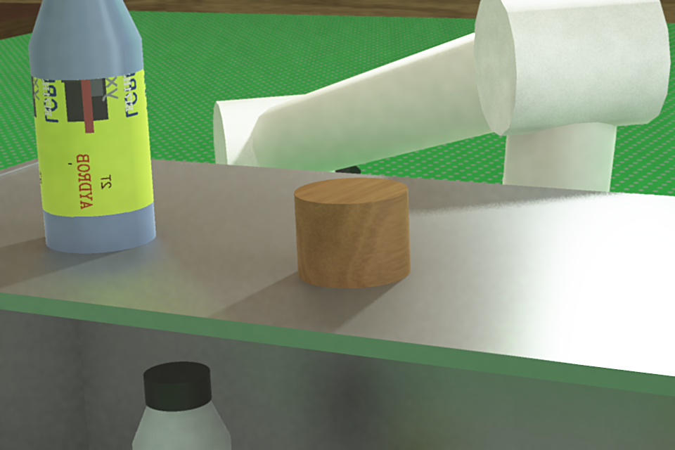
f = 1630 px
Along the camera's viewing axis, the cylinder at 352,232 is 581 millimetres out.
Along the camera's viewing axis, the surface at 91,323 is 862 millimetres out.
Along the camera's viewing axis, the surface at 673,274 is 586 millimetres out.
